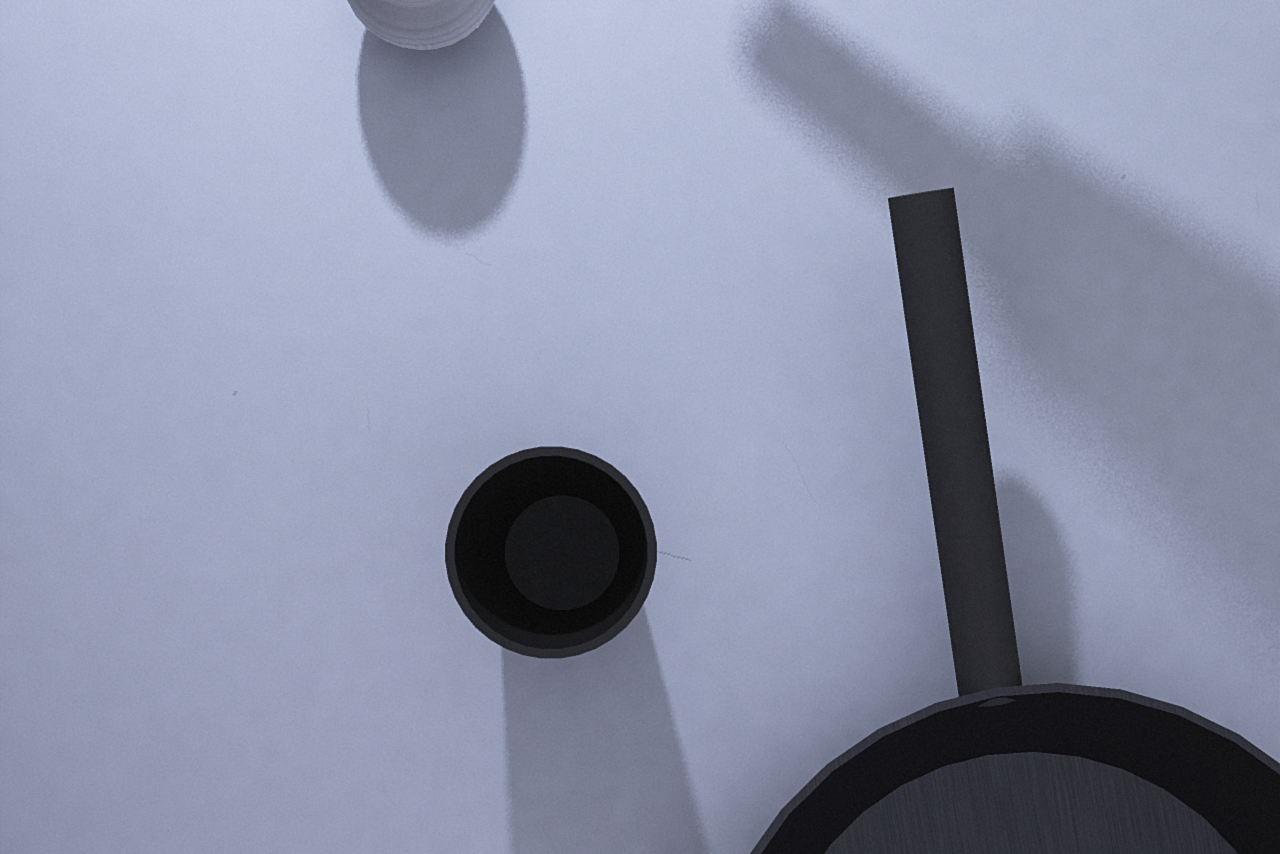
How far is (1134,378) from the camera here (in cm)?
67.3

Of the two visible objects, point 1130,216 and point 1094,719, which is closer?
point 1094,719

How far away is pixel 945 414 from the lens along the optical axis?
61.1cm

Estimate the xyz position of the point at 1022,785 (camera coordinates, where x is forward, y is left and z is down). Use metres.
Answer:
(0.659, -0.135, 0.127)

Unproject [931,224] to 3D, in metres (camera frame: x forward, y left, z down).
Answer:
(0.603, -0.094, -0.066)

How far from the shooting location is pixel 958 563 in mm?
618

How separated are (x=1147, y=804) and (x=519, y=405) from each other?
0.264 m

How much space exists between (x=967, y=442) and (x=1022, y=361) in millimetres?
75

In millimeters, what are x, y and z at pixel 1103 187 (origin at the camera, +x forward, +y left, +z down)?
(678, -169, -87)

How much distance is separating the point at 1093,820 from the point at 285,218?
36.1 centimetres

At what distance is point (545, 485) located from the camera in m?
0.643

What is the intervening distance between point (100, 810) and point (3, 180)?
231 millimetres

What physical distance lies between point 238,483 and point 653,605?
0.156 m

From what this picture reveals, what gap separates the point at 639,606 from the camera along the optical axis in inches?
23.08

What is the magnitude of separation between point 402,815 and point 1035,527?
24.9 centimetres

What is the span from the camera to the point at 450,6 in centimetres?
63.7

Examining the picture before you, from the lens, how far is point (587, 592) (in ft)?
2.179

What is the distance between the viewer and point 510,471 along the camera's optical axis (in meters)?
0.599

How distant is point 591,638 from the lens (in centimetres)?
58.9
